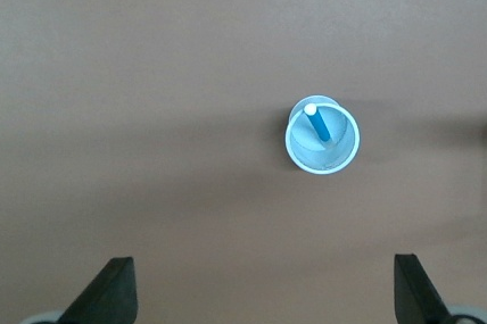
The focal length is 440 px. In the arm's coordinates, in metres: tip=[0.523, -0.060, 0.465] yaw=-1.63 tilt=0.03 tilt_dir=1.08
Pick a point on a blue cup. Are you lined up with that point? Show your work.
Blue cup: pixel (322, 134)
Spot straight below the gripper: (289, 119)
Gap right in the image ≈ 0.043 m
Gap up in the image ≈ -0.030 m
Image right, in the arm's axes = (cos(yaw), sin(yaw)) = (cos(-1.63), sin(-1.63)) = (-0.059, -0.998)
Image up, in the arm's axes = (-sin(yaw), cos(yaw)) = (0.998, -0.059)
Move = gap right × image right + gap up × image up = 0.043 × (-0.059, -0.998) + (-0.030) × (0.998, -0.059) = (-0.032, -0.041) m
New position = tip + move = (0.523, -0.060) + (-0.032, -0.041) = (0.491, -0.101) m
Length of the move = √((-0.032)² + (-0.041)²) = 0.052 m
Lined up (within 0.02 m)? 0.052 ≥ 0.02, so no
